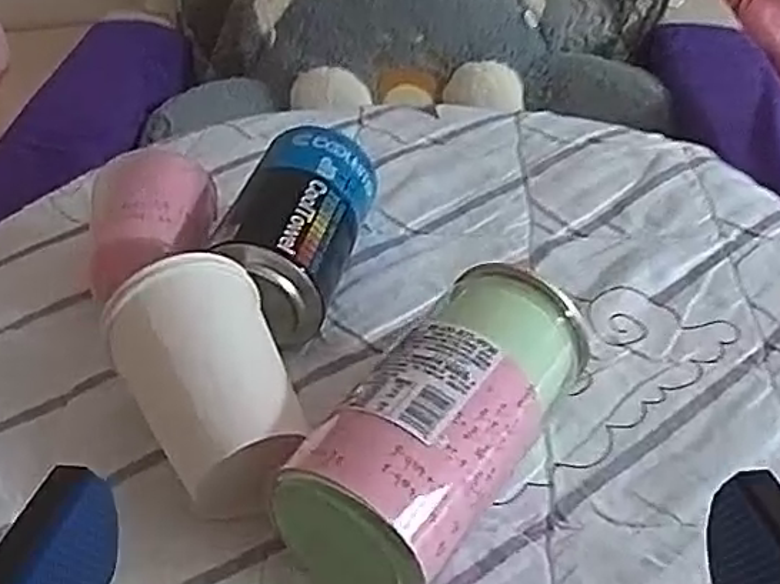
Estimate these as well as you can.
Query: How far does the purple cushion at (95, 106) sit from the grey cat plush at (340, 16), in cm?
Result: About 31.2 cm
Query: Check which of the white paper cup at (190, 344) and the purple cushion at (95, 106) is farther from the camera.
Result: The purple cushion
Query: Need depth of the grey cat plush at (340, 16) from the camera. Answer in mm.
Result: About 1039 mm
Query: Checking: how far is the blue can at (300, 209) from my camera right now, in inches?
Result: About 16.4 in
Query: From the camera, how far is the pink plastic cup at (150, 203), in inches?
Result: About 17.0 in
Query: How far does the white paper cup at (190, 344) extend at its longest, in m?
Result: About 0.111 m
